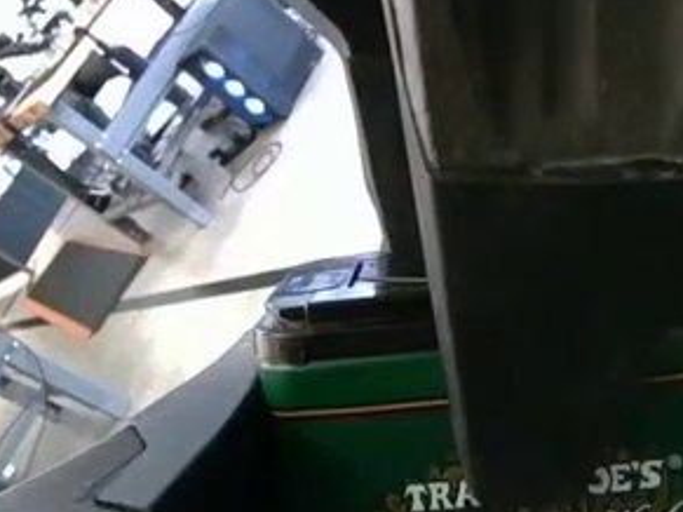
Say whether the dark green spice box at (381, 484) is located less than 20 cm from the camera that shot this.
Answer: yes
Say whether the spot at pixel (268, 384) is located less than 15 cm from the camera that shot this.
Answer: yes
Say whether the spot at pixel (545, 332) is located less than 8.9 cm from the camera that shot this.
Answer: yes
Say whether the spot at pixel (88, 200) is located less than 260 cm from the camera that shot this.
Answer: no
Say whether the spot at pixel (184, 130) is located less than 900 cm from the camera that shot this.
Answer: yes
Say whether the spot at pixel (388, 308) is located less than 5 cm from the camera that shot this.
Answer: no
